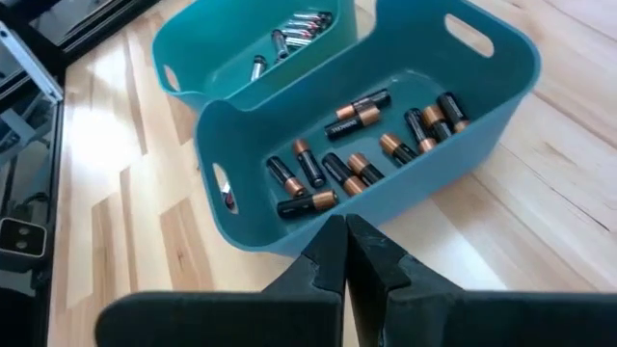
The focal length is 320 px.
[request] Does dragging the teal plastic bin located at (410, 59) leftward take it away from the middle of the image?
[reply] no
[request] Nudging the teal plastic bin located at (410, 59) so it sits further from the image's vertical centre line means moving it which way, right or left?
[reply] right
